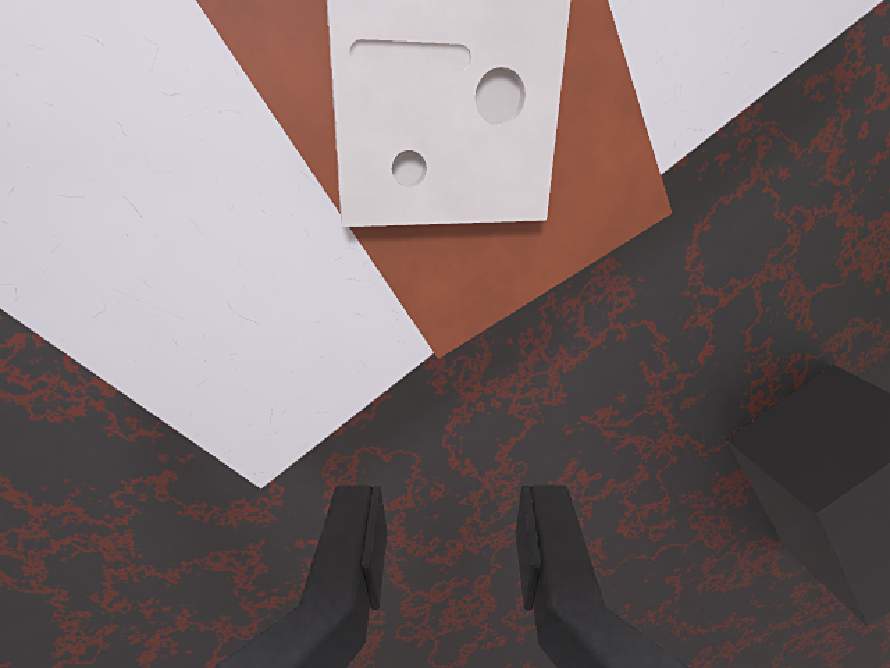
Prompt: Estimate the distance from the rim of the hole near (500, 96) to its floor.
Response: 1 cm

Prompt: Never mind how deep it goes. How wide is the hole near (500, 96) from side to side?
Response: 4 cm

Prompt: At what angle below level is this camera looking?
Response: 61 deg

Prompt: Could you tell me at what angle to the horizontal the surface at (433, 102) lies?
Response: 0 deg

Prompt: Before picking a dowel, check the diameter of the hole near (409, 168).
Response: 3 cm

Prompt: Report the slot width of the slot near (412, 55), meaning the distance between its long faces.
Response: 2 cm

